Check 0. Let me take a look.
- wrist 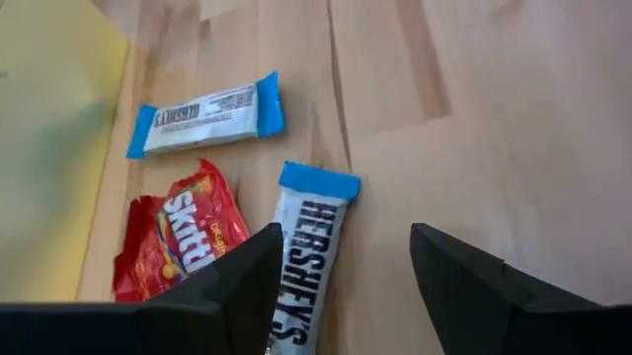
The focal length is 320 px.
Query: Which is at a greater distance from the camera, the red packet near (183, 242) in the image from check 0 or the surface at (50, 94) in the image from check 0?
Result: Looks like the surface at (50, 94) in the image from check 0.
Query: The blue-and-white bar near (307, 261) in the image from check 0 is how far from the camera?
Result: Looks like 0.115 metres.
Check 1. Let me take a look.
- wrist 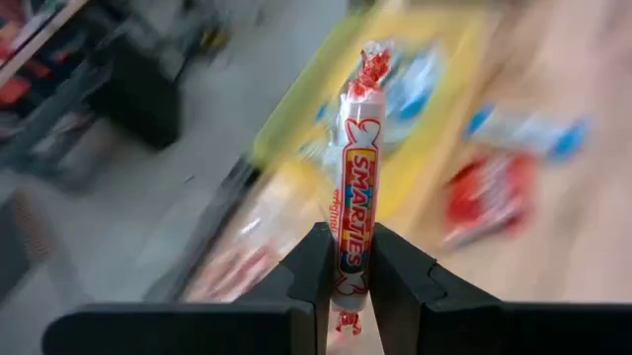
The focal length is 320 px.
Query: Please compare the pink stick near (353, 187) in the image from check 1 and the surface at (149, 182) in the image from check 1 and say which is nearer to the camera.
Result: The pink stick near (353, 187) in the image from check 1, it seems.
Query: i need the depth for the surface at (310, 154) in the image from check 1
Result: Close to 0.416 metres.
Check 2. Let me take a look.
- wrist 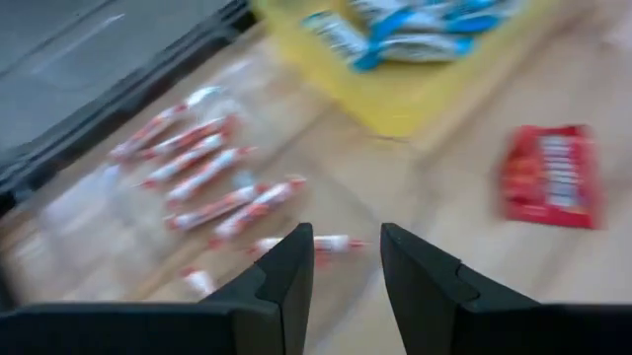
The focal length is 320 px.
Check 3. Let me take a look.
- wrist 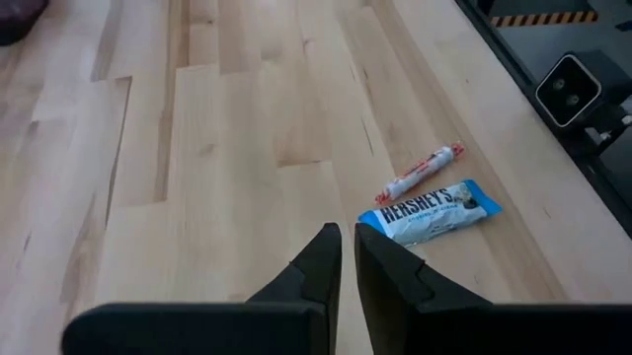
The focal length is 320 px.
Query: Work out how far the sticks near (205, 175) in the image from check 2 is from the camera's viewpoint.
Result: Depth: 0.265 metres.
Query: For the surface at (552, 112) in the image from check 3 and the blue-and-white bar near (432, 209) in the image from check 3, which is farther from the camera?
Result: The more distant is the surface at (552, 112) in the image from check 3.
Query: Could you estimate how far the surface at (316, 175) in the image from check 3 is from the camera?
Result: Estimated at 0.251 metres.
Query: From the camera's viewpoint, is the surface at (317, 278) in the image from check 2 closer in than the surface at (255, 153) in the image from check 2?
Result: yes
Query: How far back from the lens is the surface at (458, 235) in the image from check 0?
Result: It's 0.111 metres away.
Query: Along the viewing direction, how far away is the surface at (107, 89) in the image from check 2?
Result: The camera is 0.312 metres from the surface at (107, 89) in the image from check 2.
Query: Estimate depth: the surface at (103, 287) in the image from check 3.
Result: Close to 0.211 metres.
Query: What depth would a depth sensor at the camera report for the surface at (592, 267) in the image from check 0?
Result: 0.095 metres or so.
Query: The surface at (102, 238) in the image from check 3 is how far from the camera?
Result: Maybe 0.229 metres.
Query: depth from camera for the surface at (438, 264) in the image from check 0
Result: It's 0.085 metres away.
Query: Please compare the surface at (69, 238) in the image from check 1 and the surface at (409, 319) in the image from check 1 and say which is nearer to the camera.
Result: The surface at (409, 319) in the image from check 1 is nearer the lens.
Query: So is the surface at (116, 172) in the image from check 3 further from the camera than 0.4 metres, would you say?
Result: no
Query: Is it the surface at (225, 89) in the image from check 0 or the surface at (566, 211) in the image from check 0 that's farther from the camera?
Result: The surface at (225, 89) in the image from check 0 is deeper.
